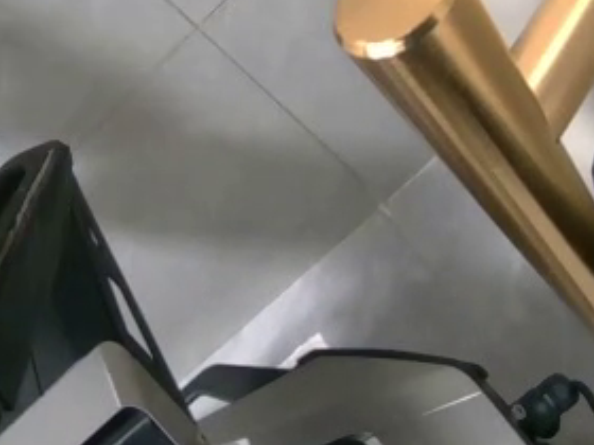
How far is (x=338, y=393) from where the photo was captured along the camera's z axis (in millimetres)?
604

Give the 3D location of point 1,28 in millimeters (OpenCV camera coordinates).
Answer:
(-267, -176, 612)

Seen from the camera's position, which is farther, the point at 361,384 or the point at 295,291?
the point at 295,291

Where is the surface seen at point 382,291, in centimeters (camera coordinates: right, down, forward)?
(10.6, 8.4, 86.9)

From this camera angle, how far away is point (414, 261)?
2.823ft

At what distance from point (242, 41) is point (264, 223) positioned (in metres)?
0.257

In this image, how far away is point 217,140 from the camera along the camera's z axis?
777 mm

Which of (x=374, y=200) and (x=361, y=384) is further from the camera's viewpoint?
(x=374, y=200)

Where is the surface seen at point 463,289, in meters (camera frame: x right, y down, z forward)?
(0.192, 0.076, 0.815)

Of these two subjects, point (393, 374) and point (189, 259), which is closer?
point (393, 374)

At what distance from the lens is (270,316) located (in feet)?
3.153

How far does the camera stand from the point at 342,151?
845 millimetres

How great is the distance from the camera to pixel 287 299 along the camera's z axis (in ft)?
3.109

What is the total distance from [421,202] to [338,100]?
18.6 centimetres

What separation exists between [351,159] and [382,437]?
1.257 ft

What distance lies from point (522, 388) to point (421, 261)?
7.57 inches

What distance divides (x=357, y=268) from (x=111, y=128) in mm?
362

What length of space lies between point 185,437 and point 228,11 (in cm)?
43.0

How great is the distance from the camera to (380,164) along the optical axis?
88.1 cm

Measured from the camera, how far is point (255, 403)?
0.650 m

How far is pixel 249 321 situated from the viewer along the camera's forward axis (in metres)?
0.991
